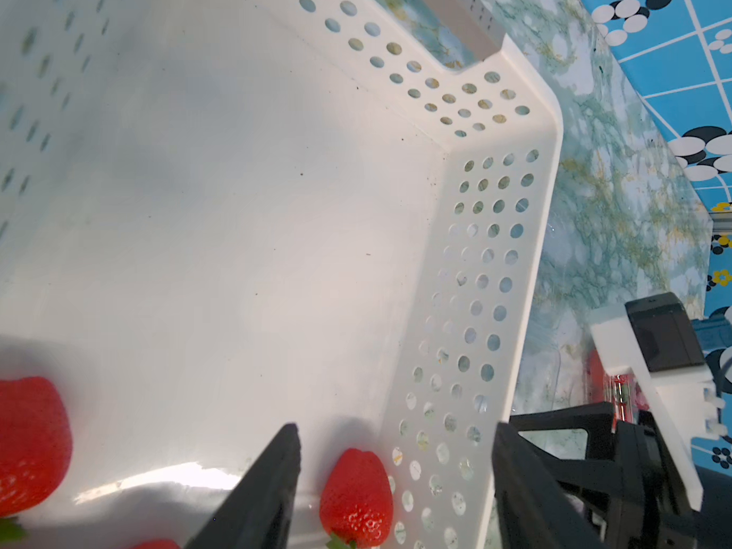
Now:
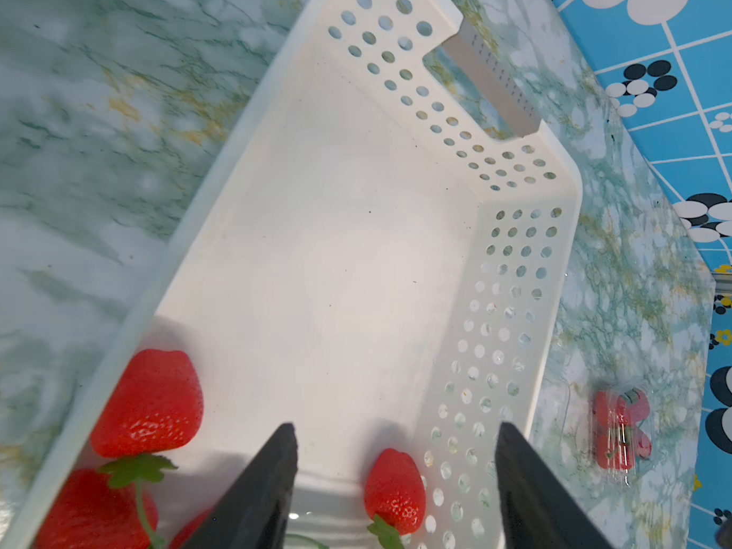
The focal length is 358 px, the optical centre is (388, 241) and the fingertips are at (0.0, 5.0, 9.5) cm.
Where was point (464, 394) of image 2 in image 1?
[433, 380]
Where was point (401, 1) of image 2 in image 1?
out of view
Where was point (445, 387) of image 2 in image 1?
[413, 372]
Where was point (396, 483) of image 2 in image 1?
[354, 493]
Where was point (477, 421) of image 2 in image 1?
[447, 411]
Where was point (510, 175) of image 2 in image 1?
[475, 114]
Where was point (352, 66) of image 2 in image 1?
out of view
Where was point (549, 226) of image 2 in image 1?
[525, 173]
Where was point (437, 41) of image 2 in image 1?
out of view
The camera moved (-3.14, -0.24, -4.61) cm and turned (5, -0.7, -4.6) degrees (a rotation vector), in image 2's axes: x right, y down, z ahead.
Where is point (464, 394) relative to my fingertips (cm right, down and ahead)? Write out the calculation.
Match in image 1: (433, 380)
Lens distortion: small
Without the rotation = (433, 380) rotated by (-5, 0.7, 4.6) degrees = (426, 421)
Parallax in x = 426 − 464 = -38 px
Pixels from centre = 426 − 388 = 38 px
Depth = (focal length × move right − pixels from centre × move ahead) ÷ parallax = (358 × (-3.14) − 38 × (-4.61)) ÷ (-38) = (-1124.12 − (-175.18)) ÷ (-38) = -948.94 ÷ (-38) = 25.0 cm
Right of the camera ≈ 5.2 cm
Down from the camera ≈ 10.0 cm
From the fingertips = (right, down, depth) − fingertips = (5.2, 10.0, 25.0) − (0.0, 5.0, 9.5) = (5.2, 5.0, 15.5) cm
Between the fingers? no
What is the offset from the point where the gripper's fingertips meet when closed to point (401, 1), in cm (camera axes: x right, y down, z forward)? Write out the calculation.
Match in image 1: out of view, so can't triangulate
Depth ≈ 17.8 cm
Right of the camera ≈ 0.6 cm
Down from the camera ≈ -11.2 cm
From the fingertips = (right, down, depth) − fingertips = (0.6, -11.2, 17.8) − (0.0, 5.0, 9.5) = (0.6, -16.2, 8.3) cm
Between the fingers? no
